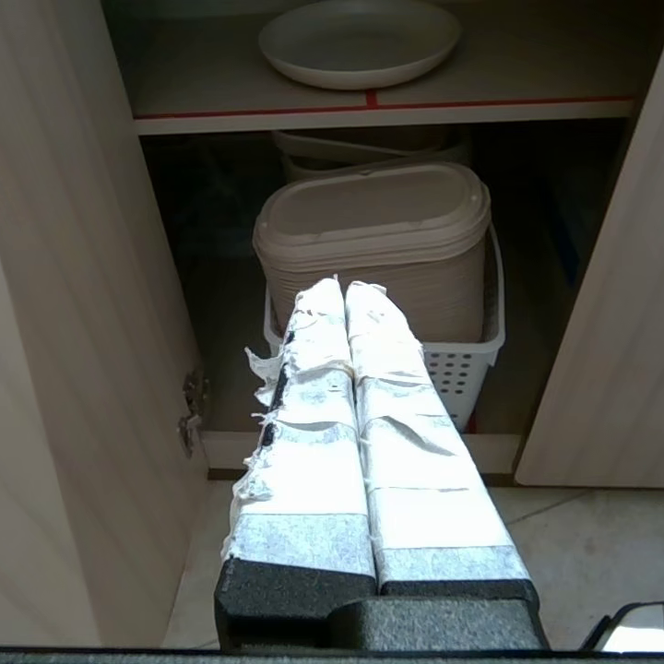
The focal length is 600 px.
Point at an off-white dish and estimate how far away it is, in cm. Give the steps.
Position in the image: (343, 44)
Endpoints: (259, 45), (455, 45)
Span in the image = 455 - 259 = 196 px
Real span ≈ 18.8 cm
Depth = focal length · real span / span in the image = 600 · 18.8 / 196 = 57.6 cm
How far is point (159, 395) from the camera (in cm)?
60.2
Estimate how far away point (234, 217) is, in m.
1.095
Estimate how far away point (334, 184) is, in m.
0.635
